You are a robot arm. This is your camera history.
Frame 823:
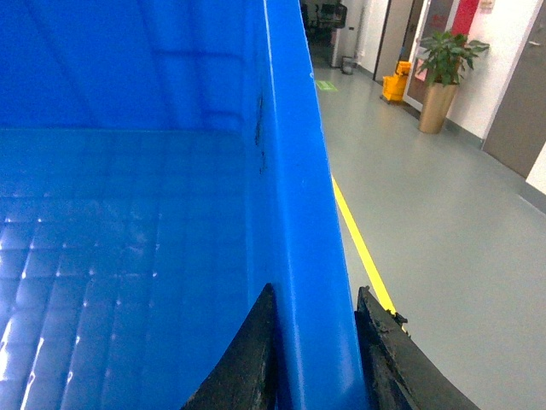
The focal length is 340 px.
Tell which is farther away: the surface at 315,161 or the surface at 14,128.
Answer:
the surface at 14,128
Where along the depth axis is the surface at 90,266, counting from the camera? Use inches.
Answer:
approx. 9 inches
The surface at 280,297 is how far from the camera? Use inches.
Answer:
approx. 3 inches
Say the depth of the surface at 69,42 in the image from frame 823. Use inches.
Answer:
approx. 9 inches
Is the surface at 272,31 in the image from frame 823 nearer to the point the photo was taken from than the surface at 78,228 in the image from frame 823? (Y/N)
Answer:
Y
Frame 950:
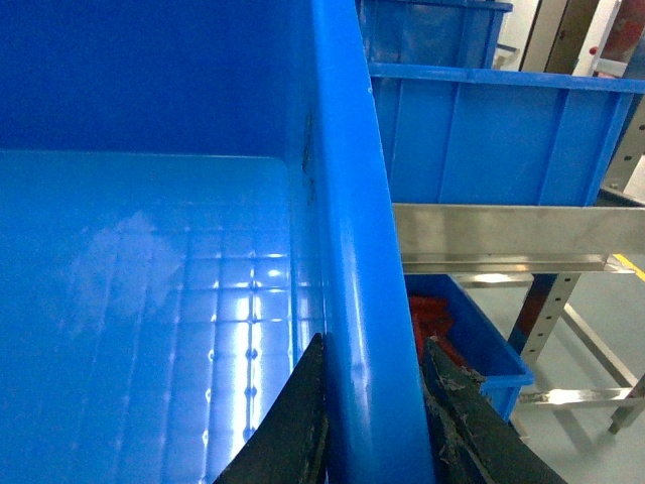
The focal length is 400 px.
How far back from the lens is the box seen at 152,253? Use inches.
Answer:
approx. 10 inches
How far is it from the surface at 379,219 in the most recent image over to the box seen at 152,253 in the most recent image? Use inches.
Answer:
approx. 8 inches
